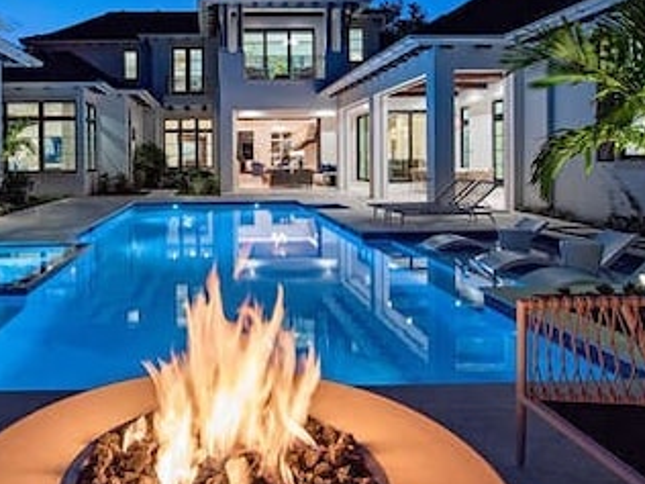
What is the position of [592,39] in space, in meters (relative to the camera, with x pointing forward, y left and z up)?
(5.92, -2.26, 1.73)

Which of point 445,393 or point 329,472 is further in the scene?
point 445,393

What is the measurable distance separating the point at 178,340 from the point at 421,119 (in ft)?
80.4

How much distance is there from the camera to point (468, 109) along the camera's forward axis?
84.8 feet

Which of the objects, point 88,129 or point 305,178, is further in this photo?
point 305,178

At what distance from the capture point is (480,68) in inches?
635

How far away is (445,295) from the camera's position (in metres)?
9.57

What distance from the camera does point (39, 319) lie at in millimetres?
7923

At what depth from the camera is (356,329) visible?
8.14 meters

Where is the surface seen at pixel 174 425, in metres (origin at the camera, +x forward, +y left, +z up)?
(2.32, 0.51, -0.62)

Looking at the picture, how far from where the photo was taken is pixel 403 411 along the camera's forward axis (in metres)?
2.85

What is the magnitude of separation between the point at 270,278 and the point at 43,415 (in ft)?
26.5

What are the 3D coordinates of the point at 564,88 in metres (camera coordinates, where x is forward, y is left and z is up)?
(15.65, -5.31, 3.47)

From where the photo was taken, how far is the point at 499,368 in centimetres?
684

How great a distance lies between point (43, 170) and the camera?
850 inches

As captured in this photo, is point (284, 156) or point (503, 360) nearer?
point (503, 360)

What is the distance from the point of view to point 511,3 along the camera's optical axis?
1750 centimetres

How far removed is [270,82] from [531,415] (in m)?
20.7

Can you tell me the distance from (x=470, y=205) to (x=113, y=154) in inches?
554

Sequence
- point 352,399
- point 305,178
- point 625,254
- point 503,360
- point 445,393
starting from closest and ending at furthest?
1. point 352,399
2. point 445,393
3. point 503,360
4. point 625,254
5. point 305,178

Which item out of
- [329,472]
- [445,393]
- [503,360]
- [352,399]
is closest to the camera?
[329,472]

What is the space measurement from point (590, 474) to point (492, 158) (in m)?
20.3

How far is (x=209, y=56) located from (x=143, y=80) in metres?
3.06
